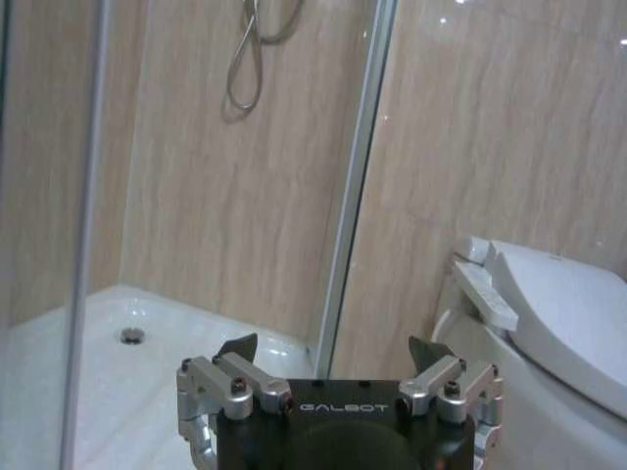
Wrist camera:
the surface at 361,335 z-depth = 116.2 cm
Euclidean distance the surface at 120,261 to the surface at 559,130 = 150.1 cm
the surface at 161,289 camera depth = 109.2 cm
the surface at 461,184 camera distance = 105.1 cm
